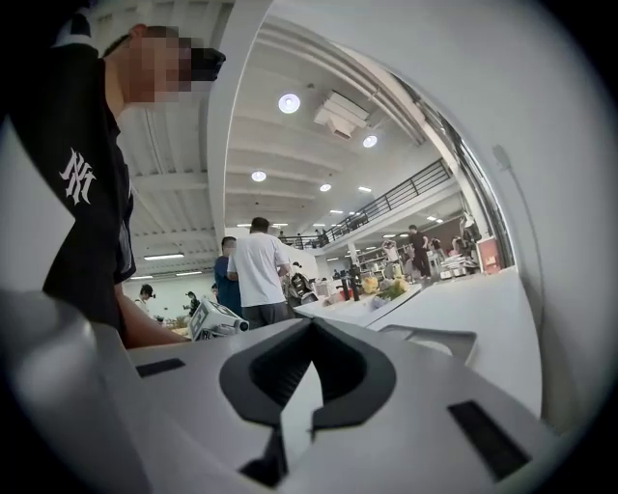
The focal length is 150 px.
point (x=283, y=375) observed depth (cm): 7.3
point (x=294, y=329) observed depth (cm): 9.0
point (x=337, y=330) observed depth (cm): 8.4
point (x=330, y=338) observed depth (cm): 8.3
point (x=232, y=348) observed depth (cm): 5.6
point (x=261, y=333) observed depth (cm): 7.8
